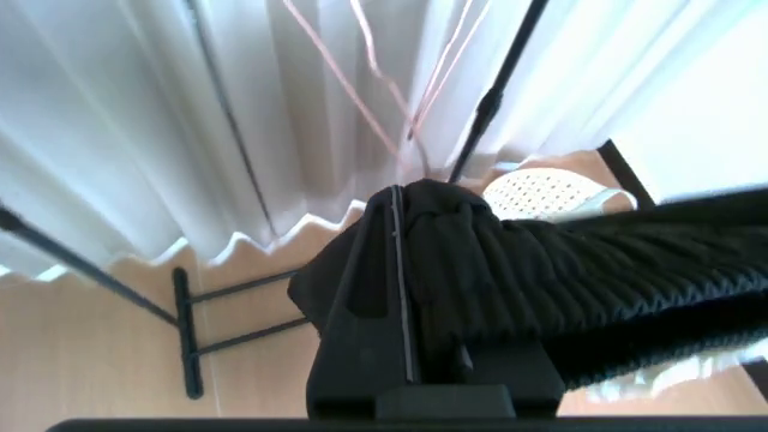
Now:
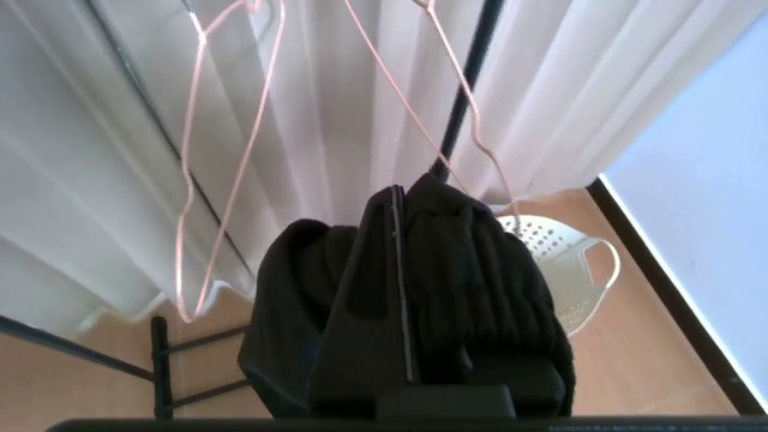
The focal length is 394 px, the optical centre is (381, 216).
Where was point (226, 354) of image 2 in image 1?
[249, 305]
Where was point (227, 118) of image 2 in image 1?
[269, 52]
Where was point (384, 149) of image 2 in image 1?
[415, 95]
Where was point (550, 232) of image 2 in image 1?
[568, 186]
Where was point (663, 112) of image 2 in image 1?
[682, 69]
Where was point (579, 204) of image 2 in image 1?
[588, 163]
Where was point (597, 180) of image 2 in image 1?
[607, 141]
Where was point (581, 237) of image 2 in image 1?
[599, 190]
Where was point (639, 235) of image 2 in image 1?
[648, 194]
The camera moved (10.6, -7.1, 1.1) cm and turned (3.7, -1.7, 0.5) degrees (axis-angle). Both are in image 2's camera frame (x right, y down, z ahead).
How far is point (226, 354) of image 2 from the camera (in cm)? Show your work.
Match in image 1: (249, 305)
Lens distortion: small
Without the rotation = (249, 305) rotated by (-3.7, 1.7, -0.5) degrees = (261, 332)
Shift in x = 261 - 226 = 35 px
Pixels from centre = 261 - 381 = -120 px
Depth = (focal length * move right - pixels from centre * move ahead) / shift = (394 * 10.6 - (-120) * 1.1) / 35 = (4176.4 - (-132)) / 35 = 4308.4 / 35 = 123.1 cm
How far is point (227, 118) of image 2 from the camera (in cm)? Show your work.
Match in image 1: (269, 52)
Lens distortion: small
Without the rotation = (269, 52) rotated by (-3.7, 1.7, -0.5) degrees = (283, 83)
Shift in x = 283 - 227 = 56 px
Pixels from centre = 283 - 381 = -98 px
Depth = (focal length * move right - pixels from centre * move ahead) / shift = (394 * 10.6 - (-98) * 1.1) / 56 = (4176.4 - (-107.8)) / 56 = 4284.2 / 56 = 76.5 cm
